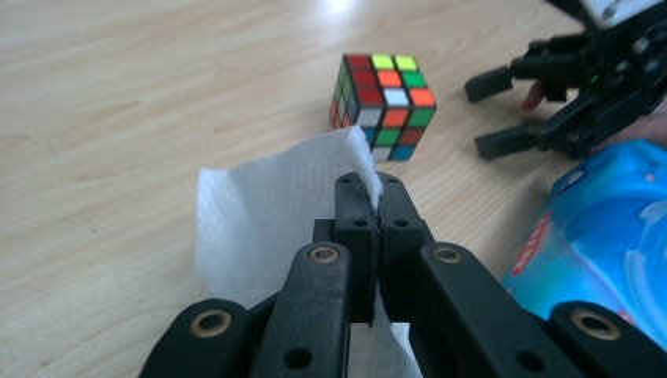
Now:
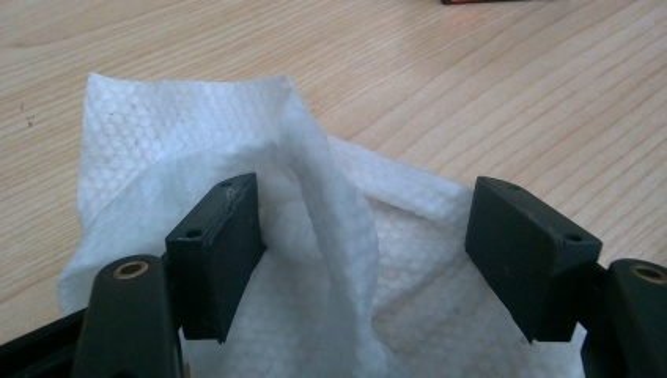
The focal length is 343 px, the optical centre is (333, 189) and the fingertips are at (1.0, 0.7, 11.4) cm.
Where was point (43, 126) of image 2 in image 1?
[102, 232]
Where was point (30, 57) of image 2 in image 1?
[90, 187]
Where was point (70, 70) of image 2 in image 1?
[118, 196]
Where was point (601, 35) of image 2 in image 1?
[424, 182]
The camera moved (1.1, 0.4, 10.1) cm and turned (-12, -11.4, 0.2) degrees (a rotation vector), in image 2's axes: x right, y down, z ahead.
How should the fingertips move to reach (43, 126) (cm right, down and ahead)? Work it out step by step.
Same point in image 1: (102, 232)
Lens distortion: small
Without the rotation = (102, 232) rotated by (12, 11.4, -0.2) degrees = (191, 160)
Shift in x = 191 - 43 = 148 px
Pixels from centre = 191 - 333 = -142 px
Depth = (focal length * move right - pixels from centre * move ahead) / shift = (343 * 1.1 - (-142) * 10.1) / 148 = (377.3 - (-1434.2)) / 148 = 1811.5 / 148 = 12.2 cm
Right of the camera: about -10.5 cm
Down from the camera: about -2.3 cm
From the fingertips = (right, down, depth) - fingertips = (-10.5, -2.3, 12.2) - (1.0, 0.7, 11.4) = (-11.5, -3.0, 0.8) cm
Between the fingers? no
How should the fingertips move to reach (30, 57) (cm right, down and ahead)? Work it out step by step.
Same point in image 1: (90, 187)
Lens distortion: small
Without the rotation = (90, 187) rotated by (12, 11.4, -0.2) degrees = (177, 119)
Shift in x = 177 - 30 = 147 px
Pixels from centre = 177 - 333 = -156 px
Depth = (focal length * move right - pixels from centre * move ahead) / shift = (343 * 1.1 - (-156) * 10.1) / 147 = (377.3 - (-1575.6)) / 147 = 1952.9 / 147 = 13.3 cm
Right of the camera: about -11.9 cm
Down from the camera: about -5.2 cm
From the fingertips = (right, down, depth) - fingertips = (-11.9, -5.2, 13.3) - (1.0, 0.7, 11.4) = (-12.9, -5.9, 1.9) cm
Between the fingers? no
